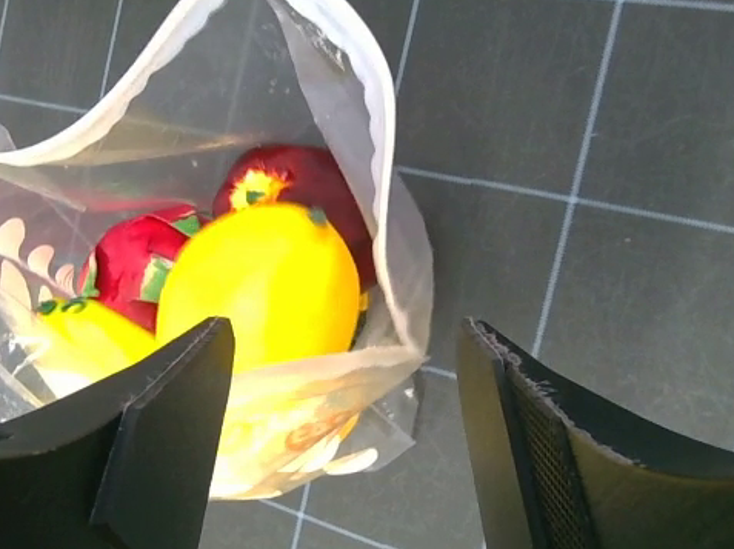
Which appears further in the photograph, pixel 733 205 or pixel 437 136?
pixel 437 136

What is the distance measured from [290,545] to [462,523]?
10.8cm

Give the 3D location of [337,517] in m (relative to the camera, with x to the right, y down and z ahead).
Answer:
(-0.018, 0.145, 0.361)

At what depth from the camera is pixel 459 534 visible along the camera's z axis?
0.341 m

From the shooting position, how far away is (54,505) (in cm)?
6.2

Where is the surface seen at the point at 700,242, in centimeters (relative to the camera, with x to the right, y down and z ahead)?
(16.7, -1.6, 30.3)

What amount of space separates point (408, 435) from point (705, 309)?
16.9 centimetres

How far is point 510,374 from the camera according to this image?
4.18 inches

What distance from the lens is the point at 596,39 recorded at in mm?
316

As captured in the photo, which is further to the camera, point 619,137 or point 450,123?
point 450,123

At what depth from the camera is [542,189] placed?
0.325 metres

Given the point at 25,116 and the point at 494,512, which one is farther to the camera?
the point at 25,116

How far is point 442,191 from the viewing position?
1.118 feet

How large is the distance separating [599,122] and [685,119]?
41 millimetres

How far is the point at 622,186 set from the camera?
0.313m

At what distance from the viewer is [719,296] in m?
0.301
